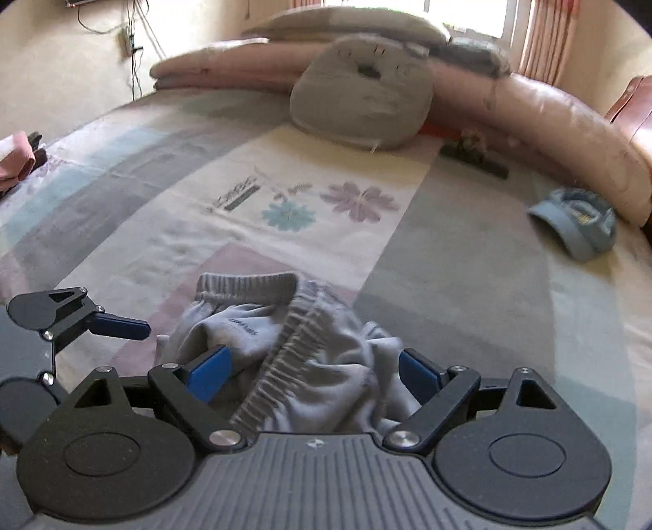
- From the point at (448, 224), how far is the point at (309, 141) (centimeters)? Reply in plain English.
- The distance from the point at (448, 224) to the point at (309, 141) is 32.7 centimeters.
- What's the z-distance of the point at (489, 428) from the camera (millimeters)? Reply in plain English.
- Seen from the camera, the point at (489, 428) lies at a depth of 56 millimeters.
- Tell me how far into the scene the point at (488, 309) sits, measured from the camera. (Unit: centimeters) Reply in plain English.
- The distance between the lens and the point at (488, 309) is 30.0 centimeters.
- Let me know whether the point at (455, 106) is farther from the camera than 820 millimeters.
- Nope
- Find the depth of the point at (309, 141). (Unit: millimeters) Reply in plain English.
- From where the picture was taken, the point at (309, 141) is about 563 millimeters away.
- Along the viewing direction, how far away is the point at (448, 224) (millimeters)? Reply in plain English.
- Seen from the camera, the point at (448, 224) lies at a depth of 401 millimeters.
